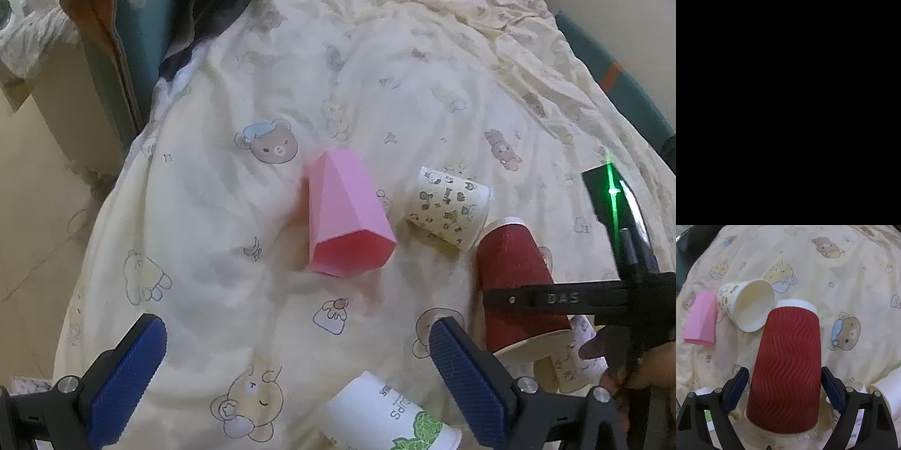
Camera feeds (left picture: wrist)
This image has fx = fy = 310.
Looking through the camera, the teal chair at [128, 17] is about 23 cm away.
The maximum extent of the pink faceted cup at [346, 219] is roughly 11 cm.
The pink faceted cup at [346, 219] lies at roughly 21 cm from the camera.
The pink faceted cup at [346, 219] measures 6 cm across.
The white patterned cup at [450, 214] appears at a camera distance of 25 cm.
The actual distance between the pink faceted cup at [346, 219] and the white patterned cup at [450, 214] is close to 10 cm.
